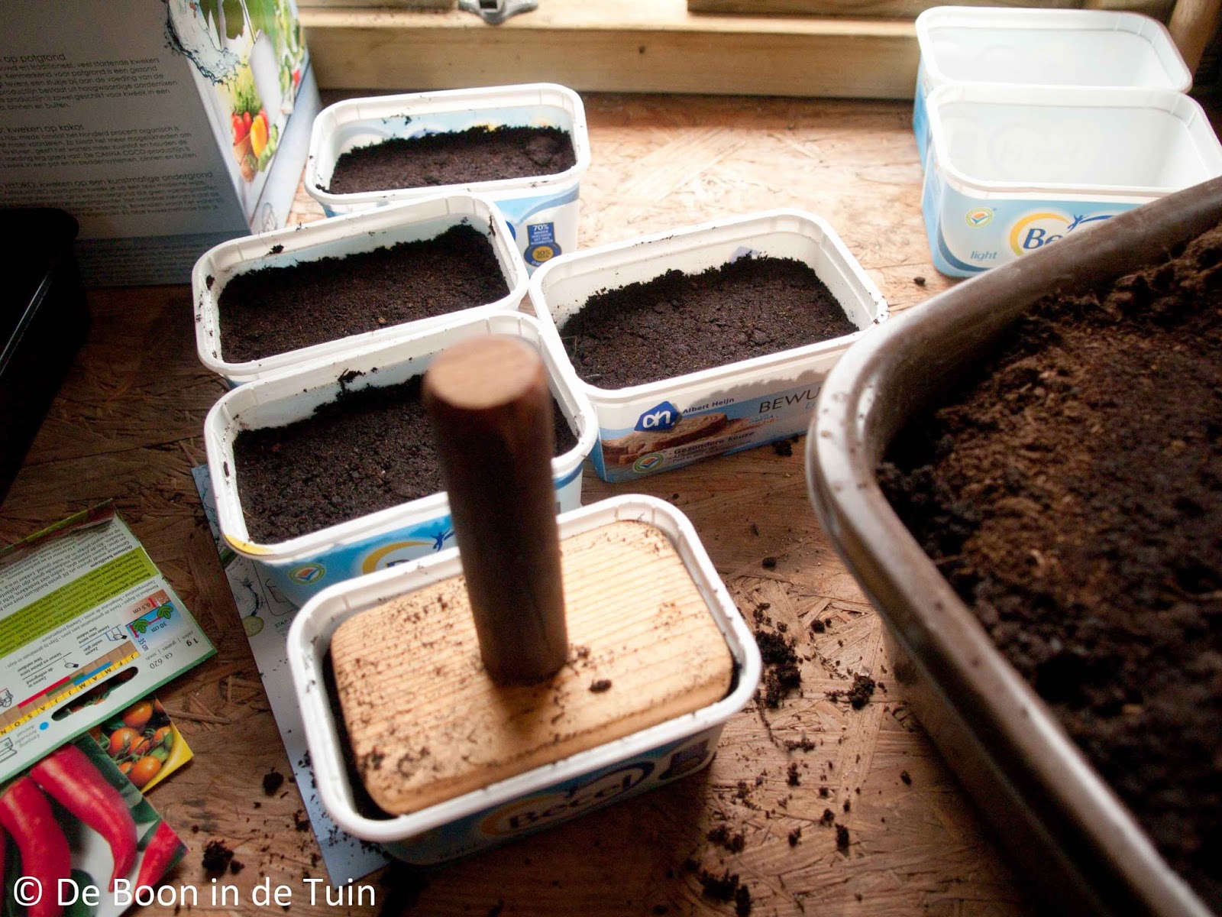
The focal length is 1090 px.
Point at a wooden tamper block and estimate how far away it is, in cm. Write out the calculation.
Location: (449, 642)
Edges: (405, 811), (621, 521)
Apparent size = sqrt((621 - 405)^2 + (811 - 521)^2) = 362 px
Physical size ≈ 10.7 cm
Distance = focal length * physical size / apparent size = 1090 * 10.7 / 362 = 32.2 cm
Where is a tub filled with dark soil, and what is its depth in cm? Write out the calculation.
Location: (358, 460)
Edges: (219, 507), (571, 387)
Apparent size = sqrt((571 - 219)^2 + (507 - 387)^2) = 372 px
Physical size ≈ 14.3 cm
Distance = focal length * physical size / apparent size = 1090 * 14.3 / 372 = 41.9 cm
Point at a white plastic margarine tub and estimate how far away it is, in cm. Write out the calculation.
Location: (541, 782)
Edges: (311, 759), (758, 657)
Apparent size = sqrt((758 - 311)^2 + (759 - 657)^2) = 458 px
Physical size ≈ 14.1 cm
Distance = focal length * physical size / apparent size = 1090 * 14.1 / 458 = 33.6 cm
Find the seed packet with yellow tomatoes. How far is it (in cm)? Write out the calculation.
Location: (143, 743)
Edges: (111, 718), (176, 769)
Apparent size = sqrt((176 - 111)^2 + (769 - 718)^2) = 83 px
Physical size ≈ 2.9 cm
Distance = focal length * physical size / apparent size = 1090 * 2.9 / 83 = 38.1 cm
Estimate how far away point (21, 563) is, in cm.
42.1
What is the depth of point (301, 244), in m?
0.48
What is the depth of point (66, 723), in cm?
38.0
